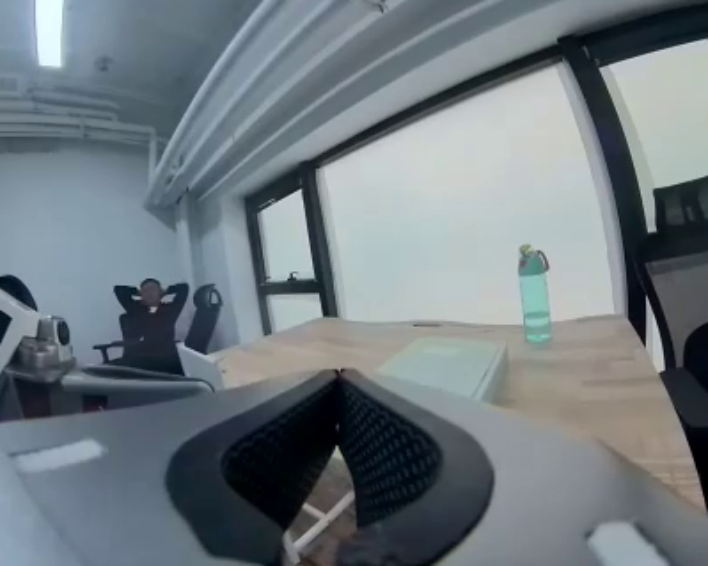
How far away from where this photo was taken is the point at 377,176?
147.3 centimetres

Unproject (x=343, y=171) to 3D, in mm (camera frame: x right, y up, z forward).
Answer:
(-66, 730, 1634)

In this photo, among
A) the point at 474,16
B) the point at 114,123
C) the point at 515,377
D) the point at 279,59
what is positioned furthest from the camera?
the point at 114,123

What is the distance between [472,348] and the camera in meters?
0.606

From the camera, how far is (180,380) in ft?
0.508

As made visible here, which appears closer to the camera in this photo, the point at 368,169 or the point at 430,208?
the point at 430,208

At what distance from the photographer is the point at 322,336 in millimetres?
1161

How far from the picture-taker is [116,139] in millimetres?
1884

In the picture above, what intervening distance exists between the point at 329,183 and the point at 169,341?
6.069ft

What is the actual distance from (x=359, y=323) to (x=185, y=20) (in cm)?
265.8

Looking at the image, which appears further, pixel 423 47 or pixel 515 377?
pixel 423 47

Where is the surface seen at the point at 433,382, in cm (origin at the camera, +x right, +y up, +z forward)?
(15.0, -19.0, 49.4)

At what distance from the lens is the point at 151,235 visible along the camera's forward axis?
2.451 m

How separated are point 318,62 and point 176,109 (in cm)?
241.0

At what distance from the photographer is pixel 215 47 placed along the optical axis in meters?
1.637

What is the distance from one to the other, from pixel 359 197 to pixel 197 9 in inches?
80.43

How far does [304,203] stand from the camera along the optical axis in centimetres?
179.0

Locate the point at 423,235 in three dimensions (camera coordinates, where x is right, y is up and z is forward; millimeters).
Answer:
(367, 247, 1367)

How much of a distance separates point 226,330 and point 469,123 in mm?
2568

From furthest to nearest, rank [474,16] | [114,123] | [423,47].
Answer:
[114,123] → [423,47] → [474,16]

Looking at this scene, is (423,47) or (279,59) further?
(279,59)

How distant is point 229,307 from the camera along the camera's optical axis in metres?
2.283

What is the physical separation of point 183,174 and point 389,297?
6.494ft
